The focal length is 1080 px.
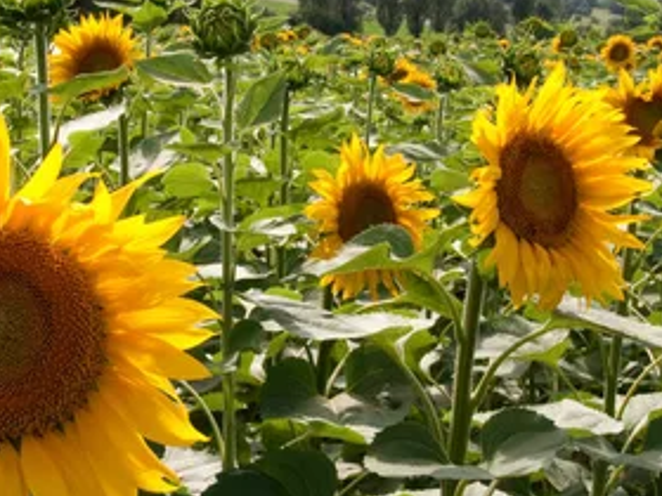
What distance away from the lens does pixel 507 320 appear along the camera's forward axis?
270cm

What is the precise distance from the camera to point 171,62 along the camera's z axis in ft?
7.96

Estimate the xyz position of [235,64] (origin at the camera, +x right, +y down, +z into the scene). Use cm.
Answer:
(-26, -49, 288)

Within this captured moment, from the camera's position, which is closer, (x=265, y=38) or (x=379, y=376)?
(x=379, y=376)

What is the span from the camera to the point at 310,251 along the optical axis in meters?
3.83

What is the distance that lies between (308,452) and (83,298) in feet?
2.59

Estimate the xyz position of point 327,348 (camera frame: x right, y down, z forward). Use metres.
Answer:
(-0.01, 0.30, 3.21)

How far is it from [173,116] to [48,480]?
431 cm

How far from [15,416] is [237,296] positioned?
1.32 m

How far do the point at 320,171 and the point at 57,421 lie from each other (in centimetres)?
221

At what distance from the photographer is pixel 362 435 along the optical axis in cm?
234

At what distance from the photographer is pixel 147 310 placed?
1.40 meters

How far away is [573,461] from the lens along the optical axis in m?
3.06

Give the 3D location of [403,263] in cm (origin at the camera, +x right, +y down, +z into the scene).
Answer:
(13, 3, 199)

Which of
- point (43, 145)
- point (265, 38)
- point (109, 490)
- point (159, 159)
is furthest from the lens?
point (265, 38)

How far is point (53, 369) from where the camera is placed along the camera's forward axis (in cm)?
138

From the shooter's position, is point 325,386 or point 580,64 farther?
point 580,64

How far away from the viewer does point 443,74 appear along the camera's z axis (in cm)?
527

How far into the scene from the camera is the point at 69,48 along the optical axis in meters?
3.93

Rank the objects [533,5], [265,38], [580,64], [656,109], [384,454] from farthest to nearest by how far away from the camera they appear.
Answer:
[533,5], [580,64], [265,38], [656,109], [384,454]

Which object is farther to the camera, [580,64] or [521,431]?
[580,64]

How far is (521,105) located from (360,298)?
156cm

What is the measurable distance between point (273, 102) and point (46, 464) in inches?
57.4
